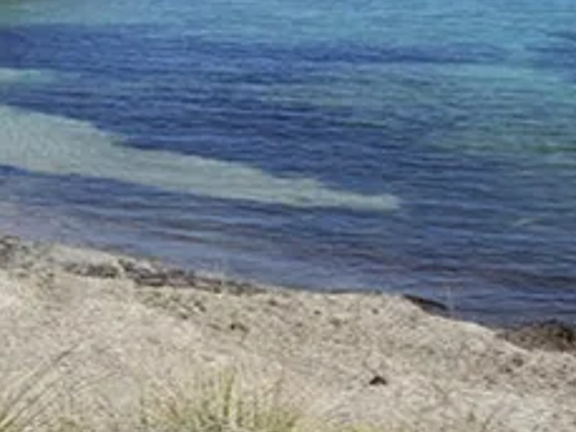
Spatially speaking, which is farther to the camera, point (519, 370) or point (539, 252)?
point (539, 252)

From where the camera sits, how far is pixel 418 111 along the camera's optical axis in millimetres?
26058

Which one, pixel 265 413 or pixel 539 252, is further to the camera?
pixel 539 252

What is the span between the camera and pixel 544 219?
18.7 m

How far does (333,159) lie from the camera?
22.3 metres

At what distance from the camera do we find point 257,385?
31.0 ft

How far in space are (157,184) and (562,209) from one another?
19.0ft

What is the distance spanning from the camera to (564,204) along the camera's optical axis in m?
19.4

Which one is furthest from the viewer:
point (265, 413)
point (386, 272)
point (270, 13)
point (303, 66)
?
point (270, 13)

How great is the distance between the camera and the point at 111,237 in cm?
1797

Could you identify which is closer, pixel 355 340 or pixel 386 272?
pixel 355 340

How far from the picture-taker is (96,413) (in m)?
9.12

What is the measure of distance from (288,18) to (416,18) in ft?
11.4

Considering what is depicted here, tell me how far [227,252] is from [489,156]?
6220mm

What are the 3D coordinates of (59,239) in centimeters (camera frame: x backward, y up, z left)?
(-1778, -29, 283)

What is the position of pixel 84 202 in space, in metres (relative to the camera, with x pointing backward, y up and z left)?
(-19.78, 0.19, 2.81)

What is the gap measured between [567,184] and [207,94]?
9.65 metres

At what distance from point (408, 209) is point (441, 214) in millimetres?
516

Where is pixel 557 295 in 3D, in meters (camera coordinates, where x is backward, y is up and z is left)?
(-15.94, -0.86, -2.95)

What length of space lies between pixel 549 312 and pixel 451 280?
1436mm

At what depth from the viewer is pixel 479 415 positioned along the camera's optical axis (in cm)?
1111

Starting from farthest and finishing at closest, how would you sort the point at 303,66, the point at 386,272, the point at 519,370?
the point at 303,66 → the point at 386,272 → the point at 519,370

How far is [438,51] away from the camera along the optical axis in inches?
1313
